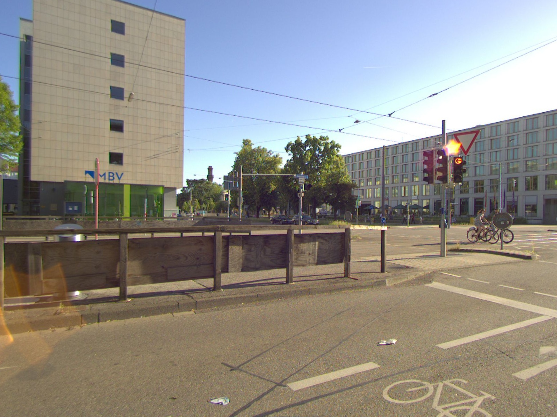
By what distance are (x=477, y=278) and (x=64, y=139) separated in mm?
37526

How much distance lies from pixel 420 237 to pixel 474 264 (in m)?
10.7

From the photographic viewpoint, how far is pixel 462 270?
8.50m

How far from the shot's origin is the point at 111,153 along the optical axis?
132ft

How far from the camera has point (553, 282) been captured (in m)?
7.28

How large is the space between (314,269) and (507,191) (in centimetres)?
8639

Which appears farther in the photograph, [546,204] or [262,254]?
[546,204]

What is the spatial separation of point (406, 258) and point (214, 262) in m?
6.71

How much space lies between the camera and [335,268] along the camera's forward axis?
7923mm

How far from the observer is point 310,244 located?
6775 mm

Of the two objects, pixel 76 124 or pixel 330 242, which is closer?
pixel 330 242

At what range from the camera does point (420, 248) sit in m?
13.5

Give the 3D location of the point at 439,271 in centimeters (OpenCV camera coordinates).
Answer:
(396, 148, 829)

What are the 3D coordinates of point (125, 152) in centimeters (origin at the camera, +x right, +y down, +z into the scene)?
(-1613, -568, 3666)

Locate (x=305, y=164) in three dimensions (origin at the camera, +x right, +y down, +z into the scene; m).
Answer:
(5.30, -8.16, 66.83)

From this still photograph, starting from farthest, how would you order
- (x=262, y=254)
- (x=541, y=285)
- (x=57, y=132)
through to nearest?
1. (x=57, y=132)
2. (x=541, y=285)
3. (x=262, y=254)

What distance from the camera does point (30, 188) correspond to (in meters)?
44.2

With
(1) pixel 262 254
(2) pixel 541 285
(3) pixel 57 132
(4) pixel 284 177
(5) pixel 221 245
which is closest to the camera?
(5) pixel 221 245

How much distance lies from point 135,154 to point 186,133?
603 centimetres

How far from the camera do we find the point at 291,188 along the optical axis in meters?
69.9

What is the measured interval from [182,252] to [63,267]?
1613 mm

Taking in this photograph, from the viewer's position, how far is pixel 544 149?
7101 cm

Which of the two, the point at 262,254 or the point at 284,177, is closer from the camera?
the point at 262,254
